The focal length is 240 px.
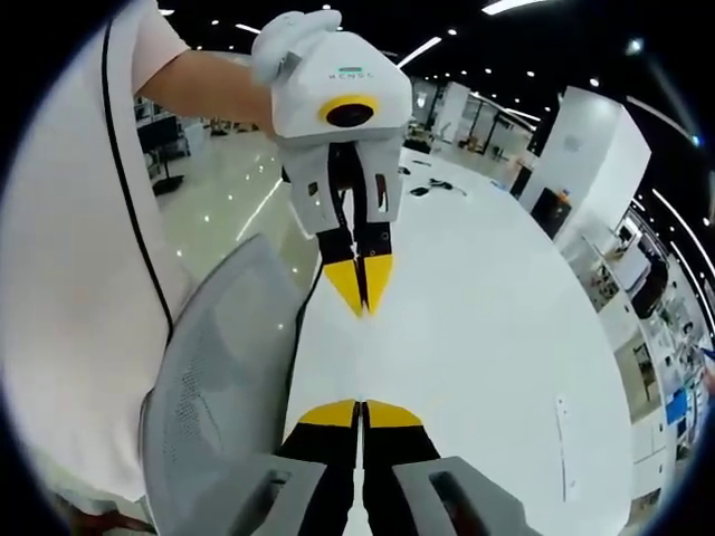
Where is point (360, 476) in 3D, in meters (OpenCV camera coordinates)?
(0.003, 0.263, 0.245)

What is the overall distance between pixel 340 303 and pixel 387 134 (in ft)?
1.145

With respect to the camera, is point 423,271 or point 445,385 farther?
point 423,271

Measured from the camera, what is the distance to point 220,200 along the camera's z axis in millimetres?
2326

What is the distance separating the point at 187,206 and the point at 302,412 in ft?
9.619

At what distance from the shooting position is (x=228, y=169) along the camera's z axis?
292.7 centimetres

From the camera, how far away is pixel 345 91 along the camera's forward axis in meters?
0.079

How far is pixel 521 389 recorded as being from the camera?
373 mm

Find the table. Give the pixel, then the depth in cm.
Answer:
[492, 335], 45.8 cm

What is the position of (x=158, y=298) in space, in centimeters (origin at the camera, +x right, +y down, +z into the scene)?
(-19.1, 1.3, 16.4)

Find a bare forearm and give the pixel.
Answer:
(207, 84)

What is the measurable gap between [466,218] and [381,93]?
2.857ft

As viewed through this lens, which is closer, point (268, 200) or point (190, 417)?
point (190, 417)

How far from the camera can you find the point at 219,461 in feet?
0.586

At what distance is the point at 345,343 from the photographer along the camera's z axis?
1.274 feet

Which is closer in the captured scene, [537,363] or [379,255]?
[379,255]

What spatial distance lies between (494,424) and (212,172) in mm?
4020

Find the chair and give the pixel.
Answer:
(223, 380)

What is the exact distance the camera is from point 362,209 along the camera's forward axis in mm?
156

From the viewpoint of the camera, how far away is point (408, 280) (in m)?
0.521
